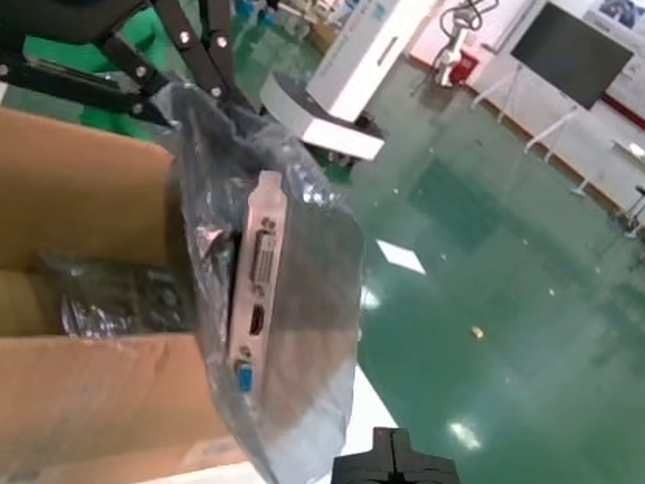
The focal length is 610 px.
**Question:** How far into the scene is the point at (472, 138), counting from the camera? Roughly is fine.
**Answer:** 600 cm

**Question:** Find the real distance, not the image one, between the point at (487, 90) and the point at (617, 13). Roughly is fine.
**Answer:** 170 cm

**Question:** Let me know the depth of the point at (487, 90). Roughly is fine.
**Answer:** 747 cm

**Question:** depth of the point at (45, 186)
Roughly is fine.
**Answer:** 53 cm

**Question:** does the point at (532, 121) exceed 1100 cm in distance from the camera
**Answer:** no

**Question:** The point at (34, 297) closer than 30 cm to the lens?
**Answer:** no

